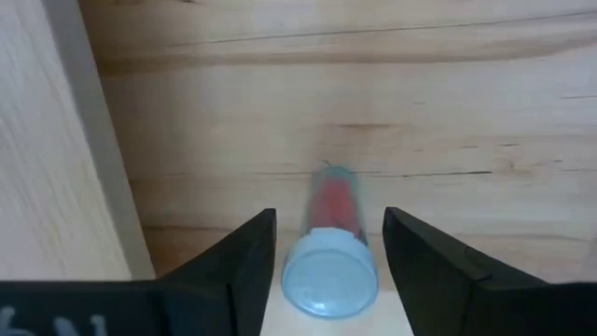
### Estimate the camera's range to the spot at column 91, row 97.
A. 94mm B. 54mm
A

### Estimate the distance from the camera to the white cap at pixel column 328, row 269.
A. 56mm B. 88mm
B

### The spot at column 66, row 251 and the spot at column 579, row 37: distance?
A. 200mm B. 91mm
A

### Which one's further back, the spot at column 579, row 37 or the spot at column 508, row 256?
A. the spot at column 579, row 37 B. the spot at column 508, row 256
B

